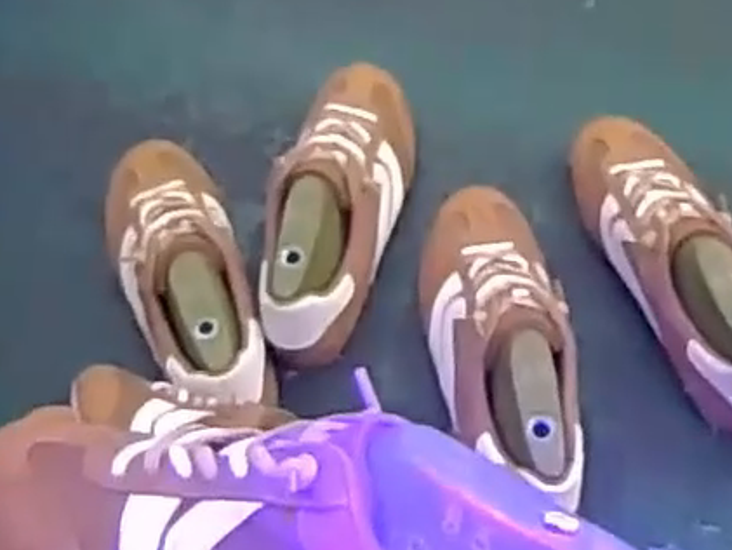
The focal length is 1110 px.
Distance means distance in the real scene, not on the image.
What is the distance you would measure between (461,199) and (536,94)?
13.2 centimetres

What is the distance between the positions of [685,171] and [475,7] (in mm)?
255

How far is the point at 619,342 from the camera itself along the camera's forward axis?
32.03 inches

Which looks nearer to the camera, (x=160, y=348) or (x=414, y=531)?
(x=414, y=531)

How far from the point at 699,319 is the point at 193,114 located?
47.6cm

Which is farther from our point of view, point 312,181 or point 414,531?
point 312,181

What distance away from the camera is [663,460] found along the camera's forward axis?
758mm

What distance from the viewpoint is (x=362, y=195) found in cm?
79.5

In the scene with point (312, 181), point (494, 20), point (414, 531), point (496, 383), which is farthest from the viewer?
point (494, 20)

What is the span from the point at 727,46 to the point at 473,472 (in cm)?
67.2

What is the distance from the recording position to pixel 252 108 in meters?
0.96

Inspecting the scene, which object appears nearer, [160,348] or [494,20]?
[160,348]

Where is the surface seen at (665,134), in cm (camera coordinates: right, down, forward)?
(24.0, -11.3, 87.7)

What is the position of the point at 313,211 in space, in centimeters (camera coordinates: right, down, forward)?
(-3.6, -4.5, 76.8)

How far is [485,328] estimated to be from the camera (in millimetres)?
711

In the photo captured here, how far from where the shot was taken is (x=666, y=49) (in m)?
0.91

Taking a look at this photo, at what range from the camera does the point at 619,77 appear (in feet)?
2.95

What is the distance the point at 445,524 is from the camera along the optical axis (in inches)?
13.34

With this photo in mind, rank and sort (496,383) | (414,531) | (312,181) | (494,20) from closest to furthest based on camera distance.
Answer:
(414,531) → (496,383) → (312,181) → (494,20)

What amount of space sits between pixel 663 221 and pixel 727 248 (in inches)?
1.82

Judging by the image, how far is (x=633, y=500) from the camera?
0.73 metres

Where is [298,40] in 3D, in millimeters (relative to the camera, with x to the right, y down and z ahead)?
(-60, -208, 972)

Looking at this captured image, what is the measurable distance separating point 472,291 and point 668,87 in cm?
27.8
